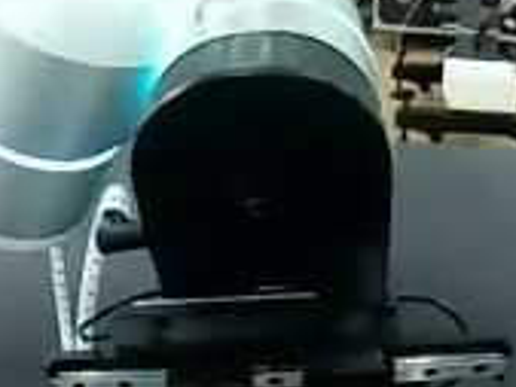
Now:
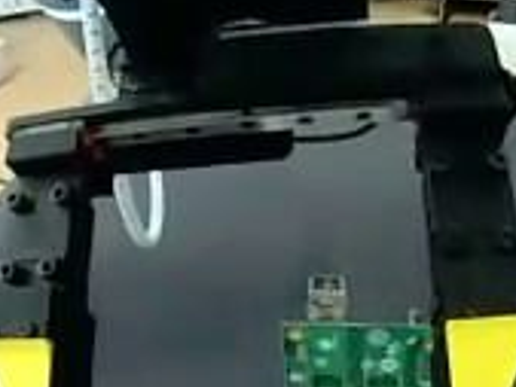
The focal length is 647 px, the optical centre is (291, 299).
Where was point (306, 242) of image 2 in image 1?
hidden
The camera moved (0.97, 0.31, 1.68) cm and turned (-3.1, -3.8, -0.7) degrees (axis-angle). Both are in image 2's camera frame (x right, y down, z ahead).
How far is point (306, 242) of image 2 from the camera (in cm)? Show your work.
Match in image 1: hidden, so can't triangulate
Depth by eye ~ 54.1 cm
